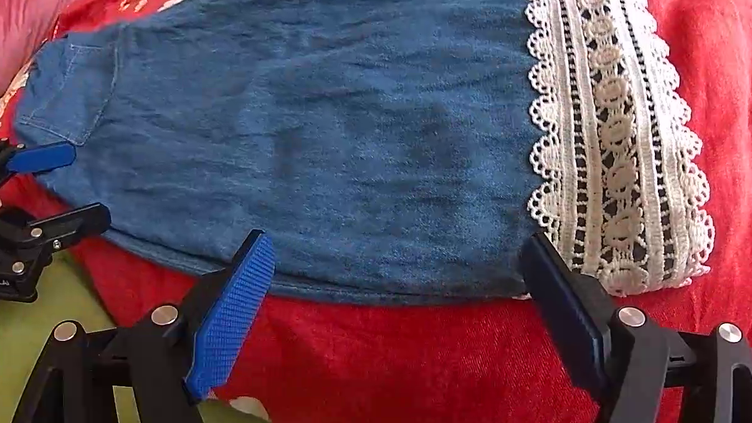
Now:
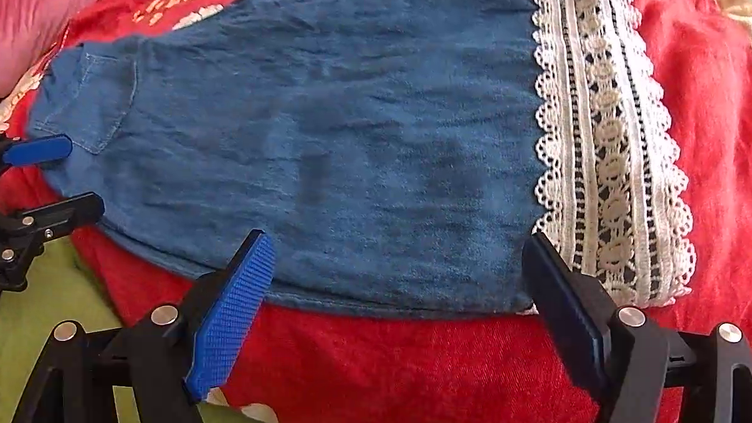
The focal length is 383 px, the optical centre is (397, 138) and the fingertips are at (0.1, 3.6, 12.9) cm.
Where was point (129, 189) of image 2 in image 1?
[109, 176]
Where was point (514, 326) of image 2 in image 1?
[509, 312]
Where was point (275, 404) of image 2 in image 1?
[263, 398]
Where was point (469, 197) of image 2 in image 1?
[456, 168]
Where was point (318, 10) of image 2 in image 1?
out of view
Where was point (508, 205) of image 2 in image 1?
[500, 175]
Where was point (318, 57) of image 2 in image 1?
[298, 27]
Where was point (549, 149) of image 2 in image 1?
[544, 111]
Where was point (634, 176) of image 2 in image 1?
[641, 139]
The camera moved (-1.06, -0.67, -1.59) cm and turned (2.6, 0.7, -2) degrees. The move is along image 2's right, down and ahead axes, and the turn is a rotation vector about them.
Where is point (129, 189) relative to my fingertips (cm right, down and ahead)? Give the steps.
In image 1: (109, 176)
Lens distortion: too large to triangulate
Estimated depth ≈ 20.7 cm
Right of the camera ≈ -17.8 cm
Down from the camera ≈ 3.3 cm
Offset = (right, down, depth) - fingertips = (-17.8, 3.3, 20.7) - (0.1, 3.6, 12.9) = (-17.9, -0.3, 7.8) cm
Between the fingers? no
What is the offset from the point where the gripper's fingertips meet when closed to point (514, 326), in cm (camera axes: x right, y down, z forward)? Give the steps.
In image 1: (509, 312)
Lens distortion: too large to triangulate
Estimated depth ≈ 13.7 cm
Right of the camera ≈ 4.7 cm
Down from the camera ≈ 7.6 cm
Offset = (right, down, depth) - fingertips = (4.7, 7.6, 13.7) - (0.1, 3.6, 12.9) = (4.6, 4.0, 0.8) cm
Between the fingers? no
